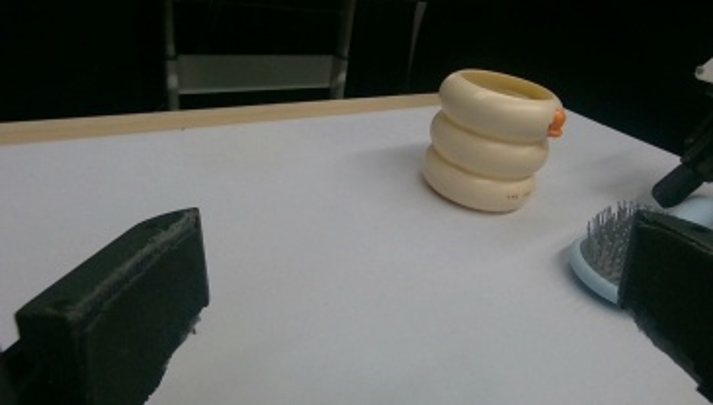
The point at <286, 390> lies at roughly 0.20 m from the camera.
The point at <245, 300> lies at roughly 0.24 m from the camera.
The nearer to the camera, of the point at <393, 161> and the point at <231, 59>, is the point at <393, 161>.
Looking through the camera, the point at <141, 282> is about 0.07 m away.
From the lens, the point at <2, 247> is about 0.25 m away.
